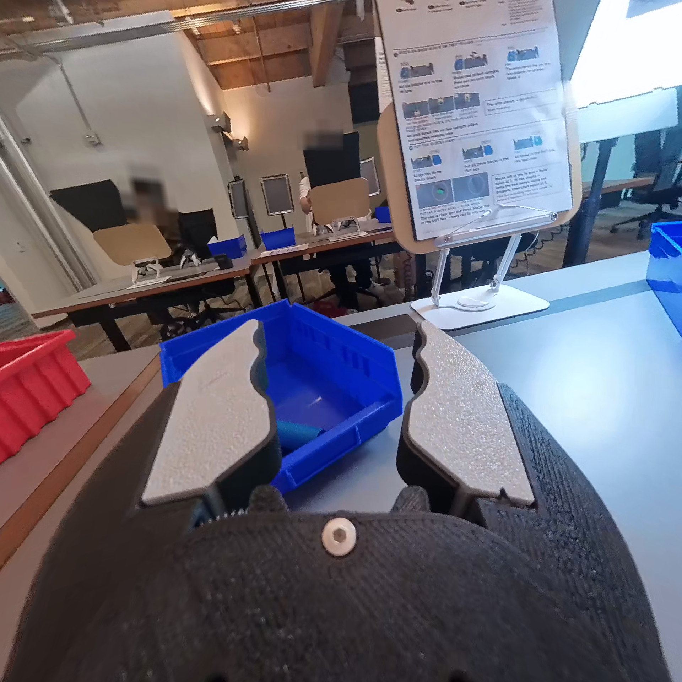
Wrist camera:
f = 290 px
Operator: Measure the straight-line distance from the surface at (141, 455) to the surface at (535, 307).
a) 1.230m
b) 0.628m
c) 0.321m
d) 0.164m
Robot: b) 0.628m
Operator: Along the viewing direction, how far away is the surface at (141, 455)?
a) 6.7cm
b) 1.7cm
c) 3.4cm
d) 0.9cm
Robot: a) 6.7cm
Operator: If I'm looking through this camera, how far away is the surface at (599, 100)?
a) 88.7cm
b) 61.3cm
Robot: b) 61.3cm
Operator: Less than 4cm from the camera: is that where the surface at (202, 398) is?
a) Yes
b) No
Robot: b) No
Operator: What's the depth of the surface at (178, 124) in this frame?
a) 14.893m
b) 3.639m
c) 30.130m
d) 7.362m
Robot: b) 3.639m
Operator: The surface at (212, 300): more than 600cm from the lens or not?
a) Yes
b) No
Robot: b) No
